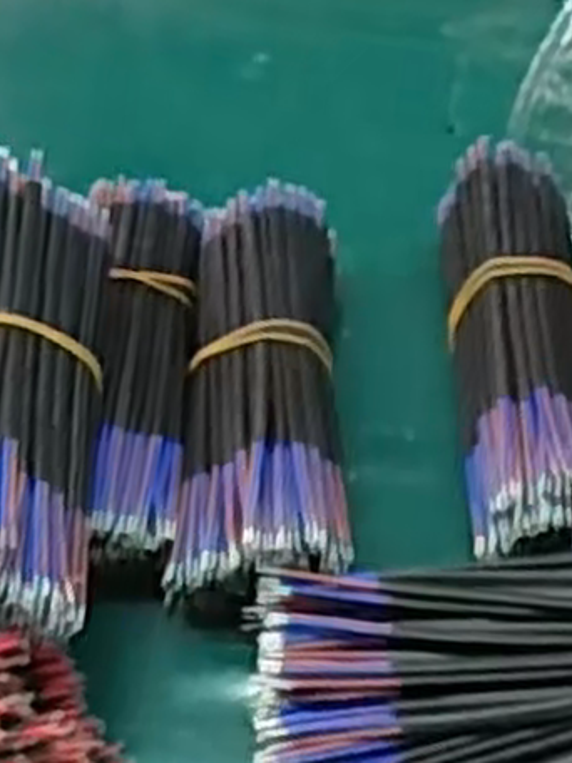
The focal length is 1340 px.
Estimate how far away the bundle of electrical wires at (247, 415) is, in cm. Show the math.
Edge pixels: (242, 190), (266, 564)
Real size ~ 12.0 cm
Size in the image = sqrt((266 - 242)**2 + (564 - 190)**2) = 375 px
Distance = focal length * real size / size in the image = 1340 * 12.0 / 375 = 42.9 cm
